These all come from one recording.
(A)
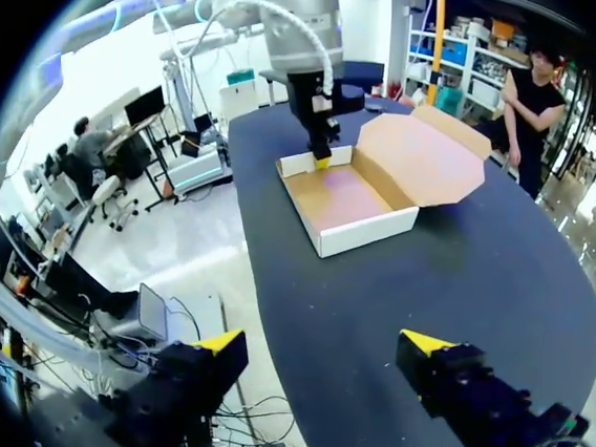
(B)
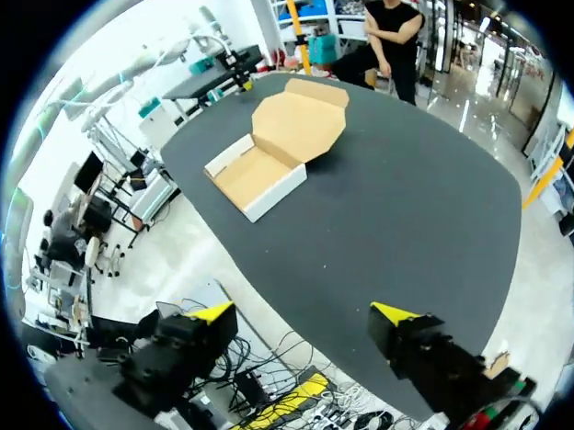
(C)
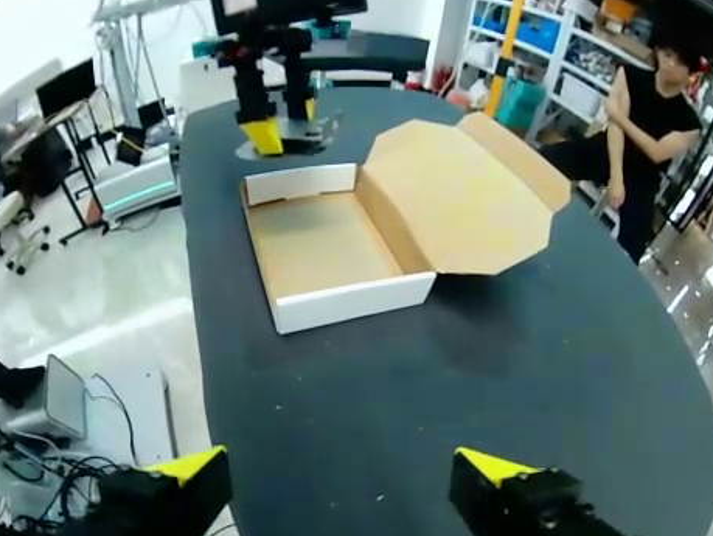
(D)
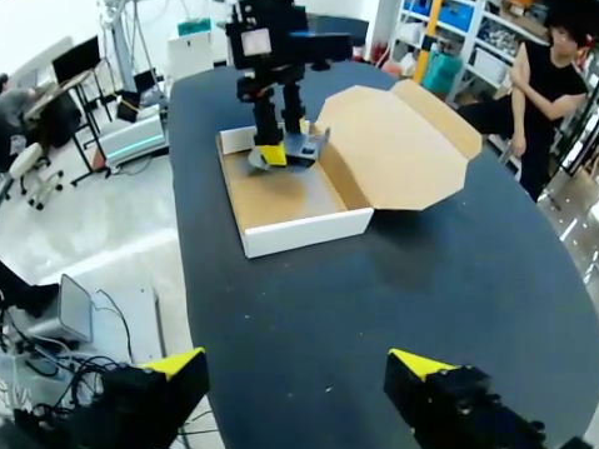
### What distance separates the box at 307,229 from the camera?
~26.5 cm

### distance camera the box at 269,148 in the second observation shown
~42.9 cm

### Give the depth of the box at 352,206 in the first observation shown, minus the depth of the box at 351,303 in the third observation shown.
6.3 cm

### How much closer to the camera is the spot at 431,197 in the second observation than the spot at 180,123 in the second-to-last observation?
209.1 cm

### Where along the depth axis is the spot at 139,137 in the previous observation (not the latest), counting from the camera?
~133.8 cm

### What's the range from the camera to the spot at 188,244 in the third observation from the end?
~135.3 cm

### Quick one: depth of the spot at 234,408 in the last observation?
~18.0 cm

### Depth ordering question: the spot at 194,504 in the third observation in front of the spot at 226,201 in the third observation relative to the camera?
yes

